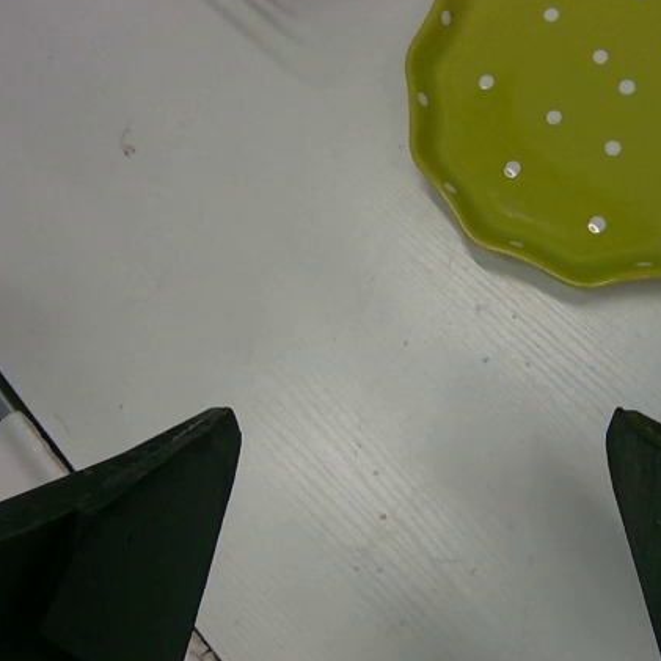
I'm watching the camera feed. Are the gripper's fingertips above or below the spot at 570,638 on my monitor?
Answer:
Above.
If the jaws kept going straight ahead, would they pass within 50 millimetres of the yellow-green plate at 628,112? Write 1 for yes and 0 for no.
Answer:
0
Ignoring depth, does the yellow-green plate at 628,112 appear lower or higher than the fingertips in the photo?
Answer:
Higher.
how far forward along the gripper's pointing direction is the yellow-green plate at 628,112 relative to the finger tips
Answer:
Approx. 7.4 inches.
